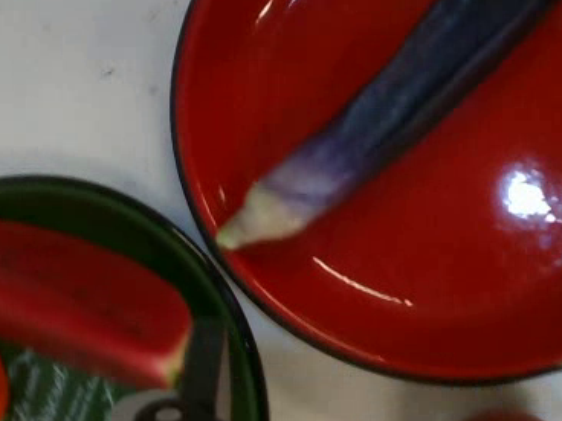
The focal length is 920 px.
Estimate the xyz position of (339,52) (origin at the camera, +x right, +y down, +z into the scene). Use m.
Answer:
(0.028, -0.076, 0.439)

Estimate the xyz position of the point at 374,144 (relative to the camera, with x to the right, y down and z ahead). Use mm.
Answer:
(40, -29, 397)

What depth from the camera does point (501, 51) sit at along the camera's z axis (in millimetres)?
399

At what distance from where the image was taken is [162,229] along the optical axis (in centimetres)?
41.6

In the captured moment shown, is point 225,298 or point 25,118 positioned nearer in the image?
point 225,298

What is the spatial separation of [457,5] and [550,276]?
0.13 meters

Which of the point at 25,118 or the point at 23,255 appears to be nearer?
the point at 23,255

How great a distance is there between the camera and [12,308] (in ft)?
1.23

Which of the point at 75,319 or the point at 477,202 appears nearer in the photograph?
the point at 75,319

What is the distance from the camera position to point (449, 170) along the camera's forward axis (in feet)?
1.40

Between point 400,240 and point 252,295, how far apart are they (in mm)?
74

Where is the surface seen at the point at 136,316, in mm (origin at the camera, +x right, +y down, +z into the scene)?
(-60, 44, 382)

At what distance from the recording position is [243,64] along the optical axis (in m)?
0.44

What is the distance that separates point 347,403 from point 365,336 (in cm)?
4.0

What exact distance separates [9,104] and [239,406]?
0.639 feet

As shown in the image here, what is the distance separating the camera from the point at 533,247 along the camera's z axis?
1.364 feet

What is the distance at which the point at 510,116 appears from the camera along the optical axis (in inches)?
16.65

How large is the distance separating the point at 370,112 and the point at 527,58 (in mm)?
84

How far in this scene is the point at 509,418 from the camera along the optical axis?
0.38m

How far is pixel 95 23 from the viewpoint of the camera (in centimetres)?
46.6
